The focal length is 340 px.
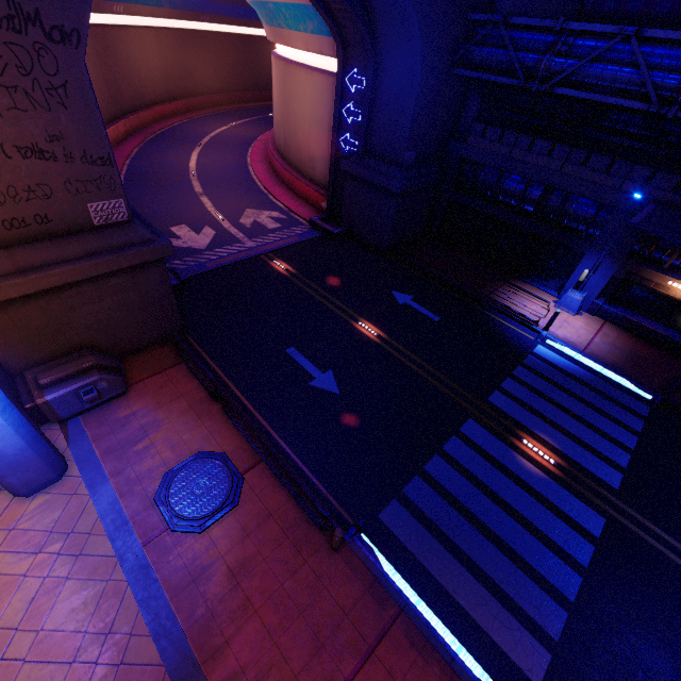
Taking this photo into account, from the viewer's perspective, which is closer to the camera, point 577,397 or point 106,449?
point 106,449

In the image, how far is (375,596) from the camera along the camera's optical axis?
25.7 feet

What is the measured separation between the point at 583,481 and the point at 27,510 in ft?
51.0

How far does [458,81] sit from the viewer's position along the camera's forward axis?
17250 mm

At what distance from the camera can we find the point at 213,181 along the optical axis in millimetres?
26266

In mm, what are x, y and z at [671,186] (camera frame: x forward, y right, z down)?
(13734, 13370, -6202)

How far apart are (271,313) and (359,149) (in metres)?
10.9

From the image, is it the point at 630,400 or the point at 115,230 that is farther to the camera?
the point at 630,400

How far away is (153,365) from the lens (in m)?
12.1

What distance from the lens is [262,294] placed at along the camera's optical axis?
1622 cm

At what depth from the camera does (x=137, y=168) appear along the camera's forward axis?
87.0 feet

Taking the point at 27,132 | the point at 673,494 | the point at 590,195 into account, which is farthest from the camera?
the point at 590,195

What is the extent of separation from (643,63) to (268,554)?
19651mm

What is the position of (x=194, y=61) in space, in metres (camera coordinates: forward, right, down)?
(41.44, -17.81, -33.99)

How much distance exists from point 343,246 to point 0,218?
15241 mm

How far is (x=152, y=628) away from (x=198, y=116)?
4970 centimetres

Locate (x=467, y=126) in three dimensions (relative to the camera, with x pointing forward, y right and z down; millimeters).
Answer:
(18938, 7072, -11925)

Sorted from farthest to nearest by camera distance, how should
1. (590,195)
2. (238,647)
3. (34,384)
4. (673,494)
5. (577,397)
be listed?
(590,195) → (577,397) → (673,494) → (34,384) → (238,647)

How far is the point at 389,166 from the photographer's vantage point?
1814 cm

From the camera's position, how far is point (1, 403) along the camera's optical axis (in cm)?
705

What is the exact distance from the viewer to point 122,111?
32219 mm

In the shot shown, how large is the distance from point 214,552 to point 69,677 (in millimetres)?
2982

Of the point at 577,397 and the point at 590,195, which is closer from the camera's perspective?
the point at 577,397
